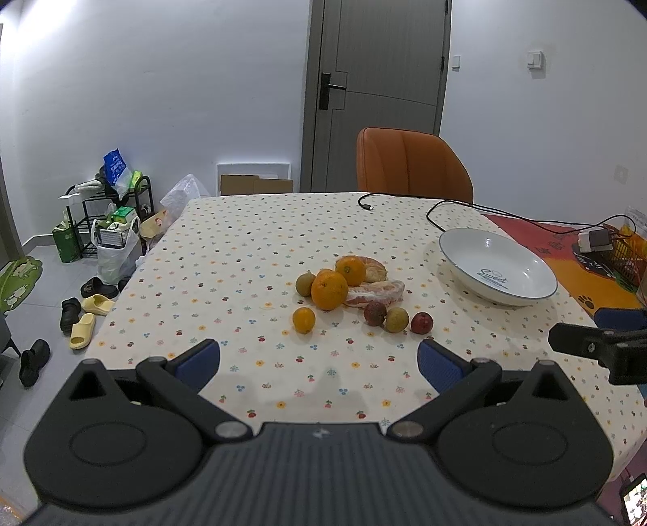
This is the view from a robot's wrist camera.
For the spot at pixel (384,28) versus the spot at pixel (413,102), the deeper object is the spot at pixel (413,102).
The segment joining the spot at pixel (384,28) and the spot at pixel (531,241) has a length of 1.61 meters.
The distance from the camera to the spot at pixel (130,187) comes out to 1.54 meters.
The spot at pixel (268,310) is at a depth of 0.34 meters.
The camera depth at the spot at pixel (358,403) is 0.24 meters.
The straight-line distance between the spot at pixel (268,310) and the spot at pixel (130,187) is 1.74 meters.
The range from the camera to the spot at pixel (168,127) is 1.55 meters.
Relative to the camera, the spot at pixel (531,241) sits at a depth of 0.60 meters.
